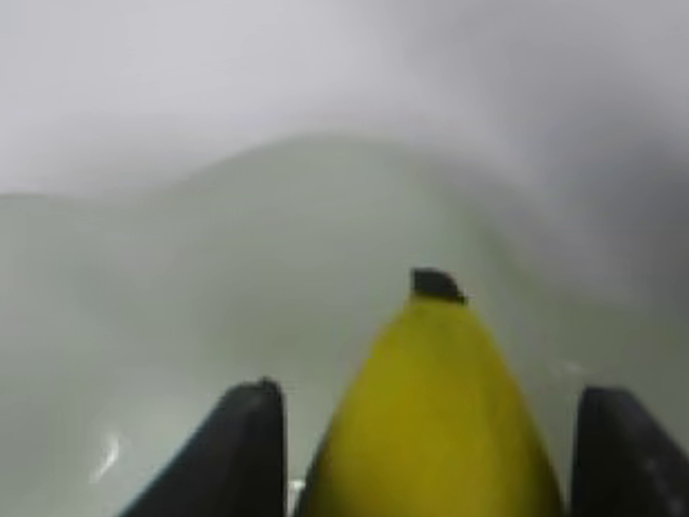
**Question:** quick check: the spot at pixel 197,14 or the spot at pixel 119,317 closer to cam? Answer in JSON.
**Answer:** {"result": "spot at pixel 119,317"}

**Question:** If you measured straight from the spot at pixel 119,317 to the spot at pixel 415,471 with a ruler, what would you get, in cm? Answer in JSON.
**Answer:** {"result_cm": 9.4}

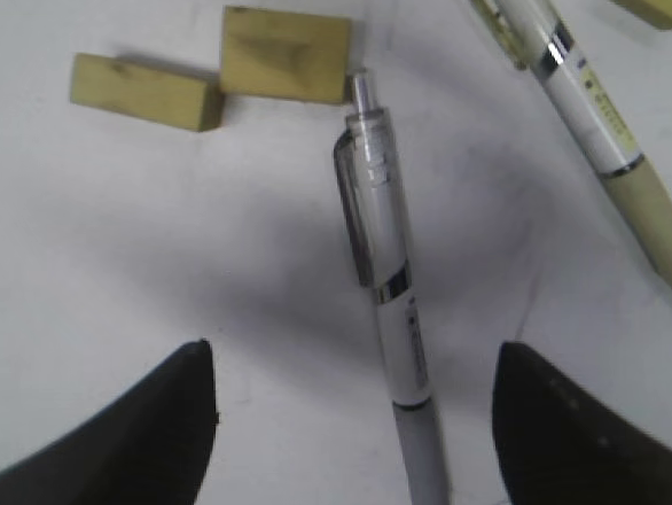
**Question:** If you measured straight from the spot at pixel 409,481 to the spot at pixel 656,281 with a ruler, what would you get, in cm? Answer in JSON.
**Answer:** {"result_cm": 9.3}

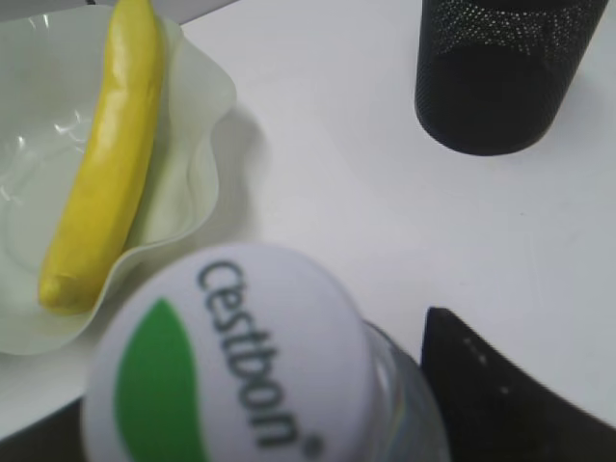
**Question:** If you measured straight from the spot at pixel 542,296 to the spot at pixel 311,53 with a ruler, what would you get, in cm? Answer in JSON.
**Answer:** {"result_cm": 20.1}

